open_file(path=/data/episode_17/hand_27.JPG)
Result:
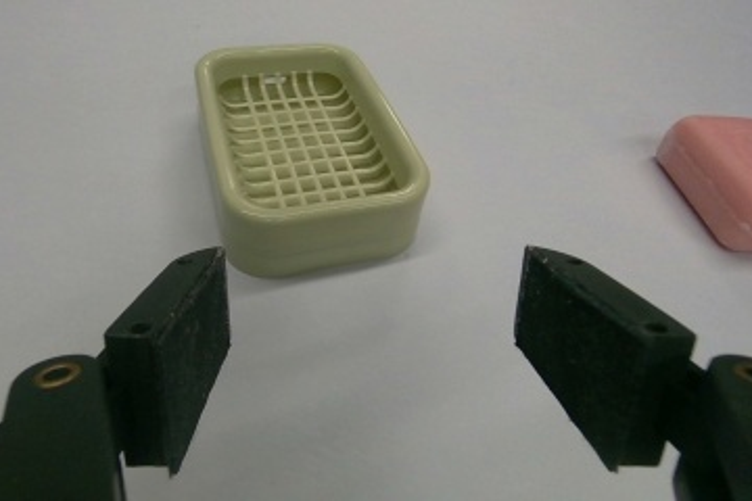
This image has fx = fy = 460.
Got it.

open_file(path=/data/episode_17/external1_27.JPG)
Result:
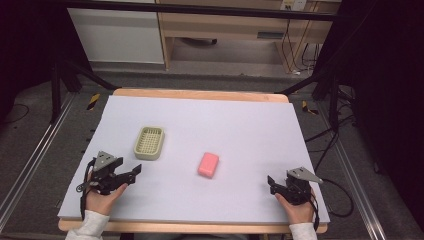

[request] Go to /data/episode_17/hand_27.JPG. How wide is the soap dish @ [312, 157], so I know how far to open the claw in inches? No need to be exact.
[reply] 3 inches
